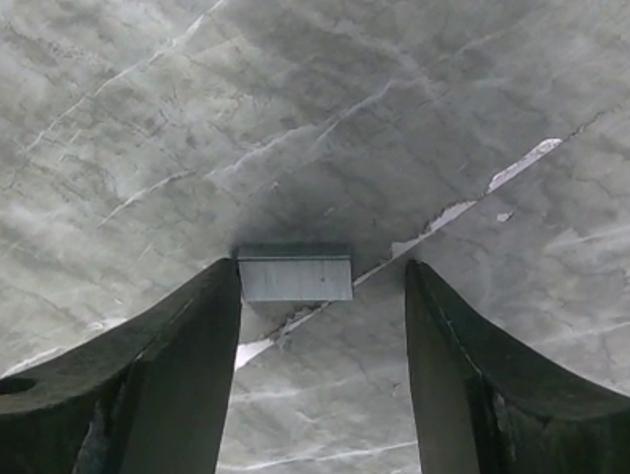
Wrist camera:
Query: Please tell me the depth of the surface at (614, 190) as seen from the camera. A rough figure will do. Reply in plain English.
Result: That's 13 centimeters.
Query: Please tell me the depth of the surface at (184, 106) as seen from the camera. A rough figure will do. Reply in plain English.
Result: That's 13 centimeters.
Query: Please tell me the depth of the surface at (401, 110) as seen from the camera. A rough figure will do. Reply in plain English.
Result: That's 13 centimeters.
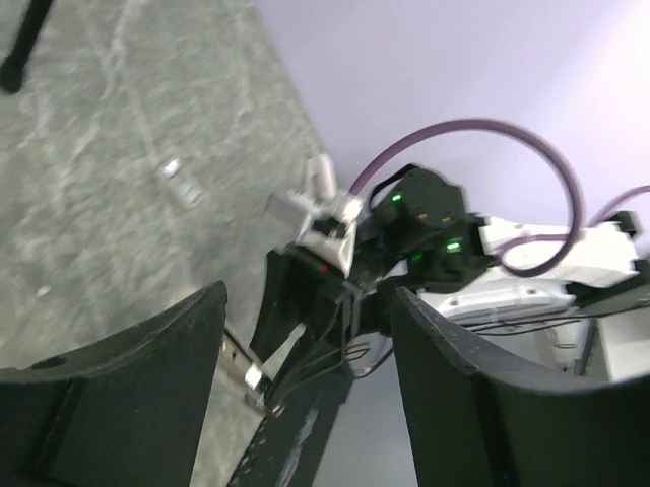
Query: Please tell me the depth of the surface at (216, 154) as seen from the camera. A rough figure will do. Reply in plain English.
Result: That's 52 centimeters.
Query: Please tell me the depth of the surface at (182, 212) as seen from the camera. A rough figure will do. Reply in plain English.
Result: That's 44 centimeters.
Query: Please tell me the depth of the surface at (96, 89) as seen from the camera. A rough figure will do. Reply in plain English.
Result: That's 39 centimeters.
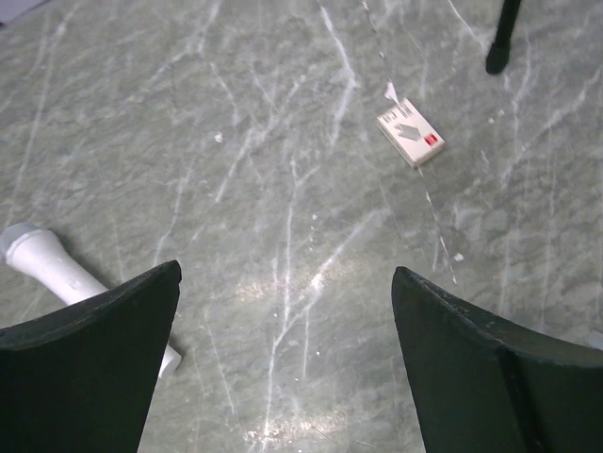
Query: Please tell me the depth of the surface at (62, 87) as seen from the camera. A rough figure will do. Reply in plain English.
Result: That's 46 centimeters.
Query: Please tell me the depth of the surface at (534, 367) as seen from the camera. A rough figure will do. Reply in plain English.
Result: That's 6 centimeters.
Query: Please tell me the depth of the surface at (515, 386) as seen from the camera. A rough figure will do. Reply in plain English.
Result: That's 6 centimeters.
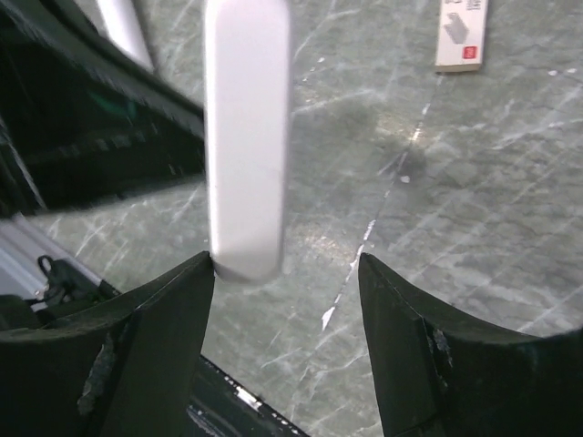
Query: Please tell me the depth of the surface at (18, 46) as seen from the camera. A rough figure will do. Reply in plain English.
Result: That's 11 centimeters.
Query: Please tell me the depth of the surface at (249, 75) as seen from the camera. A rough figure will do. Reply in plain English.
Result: That's 11 centimeters.
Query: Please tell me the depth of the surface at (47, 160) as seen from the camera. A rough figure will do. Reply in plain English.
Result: That's 13 centimeters.
